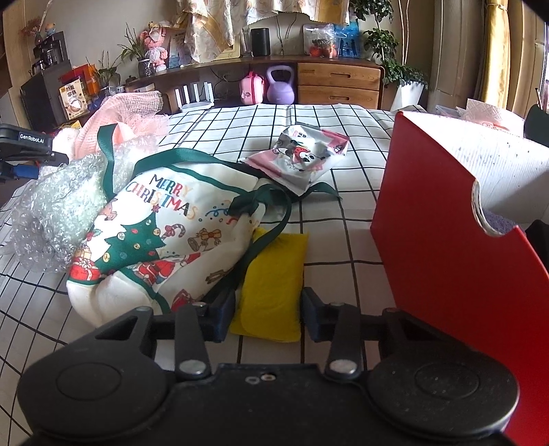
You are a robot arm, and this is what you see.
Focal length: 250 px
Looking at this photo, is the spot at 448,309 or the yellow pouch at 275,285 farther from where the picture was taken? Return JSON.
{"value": "yellow pouch at 275,285"}
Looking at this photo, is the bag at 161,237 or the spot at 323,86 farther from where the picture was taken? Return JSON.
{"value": "spot at 323,86"}
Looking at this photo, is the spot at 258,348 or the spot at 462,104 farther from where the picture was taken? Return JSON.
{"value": "spot at 462,104"}
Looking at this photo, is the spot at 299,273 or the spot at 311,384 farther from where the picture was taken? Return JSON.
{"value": "spot at 299,273"}
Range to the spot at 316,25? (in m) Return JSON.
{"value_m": 1.238}
